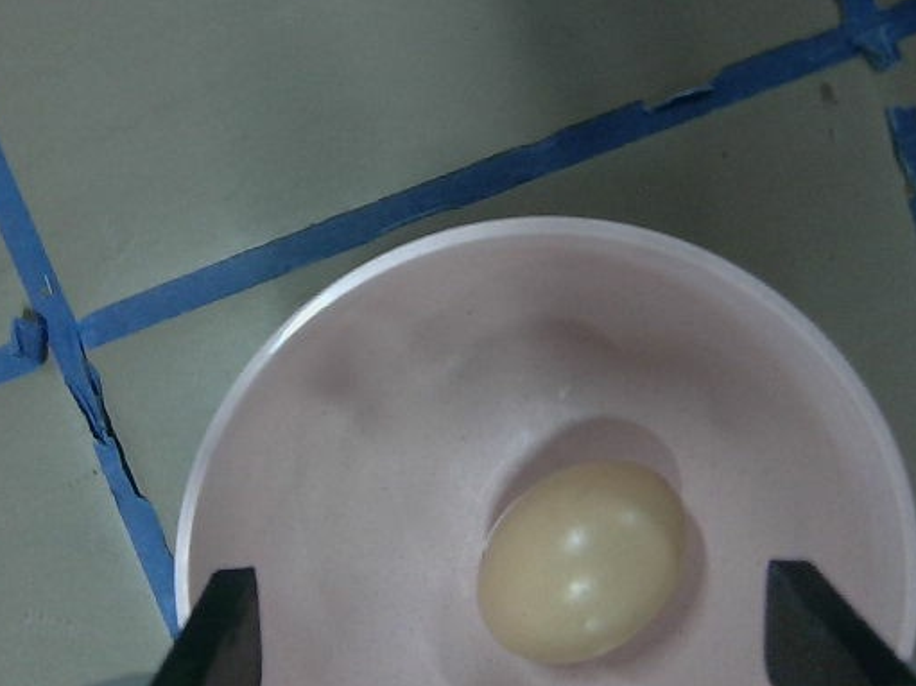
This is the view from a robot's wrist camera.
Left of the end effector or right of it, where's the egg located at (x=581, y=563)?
right
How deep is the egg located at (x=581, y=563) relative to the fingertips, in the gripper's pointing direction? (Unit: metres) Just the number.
0.035
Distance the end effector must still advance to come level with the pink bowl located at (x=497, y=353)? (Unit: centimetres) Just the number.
6.0
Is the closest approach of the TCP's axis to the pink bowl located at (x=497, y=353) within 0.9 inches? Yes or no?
No.
